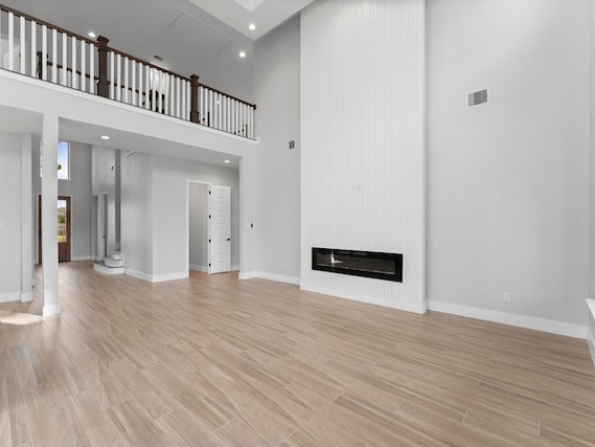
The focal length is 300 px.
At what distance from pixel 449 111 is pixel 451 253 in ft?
6.38

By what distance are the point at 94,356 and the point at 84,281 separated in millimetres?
4585

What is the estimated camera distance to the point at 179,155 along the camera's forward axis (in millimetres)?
6325

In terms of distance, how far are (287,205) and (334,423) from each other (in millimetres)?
4763

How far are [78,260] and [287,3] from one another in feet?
33.3

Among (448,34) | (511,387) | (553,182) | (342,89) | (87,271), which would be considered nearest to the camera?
(511,387)

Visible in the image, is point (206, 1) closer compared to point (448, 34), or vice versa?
point (448, 34)

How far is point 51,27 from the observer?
3.98 m

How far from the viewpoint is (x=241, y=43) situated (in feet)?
24.8

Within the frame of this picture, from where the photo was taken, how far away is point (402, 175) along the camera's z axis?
4328 millimetres

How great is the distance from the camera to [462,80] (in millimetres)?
3995

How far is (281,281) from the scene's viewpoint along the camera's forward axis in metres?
6.31

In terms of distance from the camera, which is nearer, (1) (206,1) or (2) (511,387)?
(2) (511,387)

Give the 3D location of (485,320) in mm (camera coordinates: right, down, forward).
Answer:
(2363, 1224, 3785)

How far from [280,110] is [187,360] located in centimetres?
533

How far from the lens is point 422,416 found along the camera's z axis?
6.28 feet

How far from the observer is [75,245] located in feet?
33.0

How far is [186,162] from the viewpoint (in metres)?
6.95

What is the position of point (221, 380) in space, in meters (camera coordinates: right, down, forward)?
(-0.60, 1.23, 2.32)

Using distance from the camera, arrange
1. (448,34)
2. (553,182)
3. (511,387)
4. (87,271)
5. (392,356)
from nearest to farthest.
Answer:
1. (511,387)
2. (392,356)
3. (553,182)
4. (448,34)
5. (87,271)

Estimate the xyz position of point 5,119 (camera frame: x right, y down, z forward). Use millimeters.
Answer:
(-4034, -1430, 4025)

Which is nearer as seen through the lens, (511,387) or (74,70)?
(511,387)

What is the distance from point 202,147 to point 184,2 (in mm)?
2957
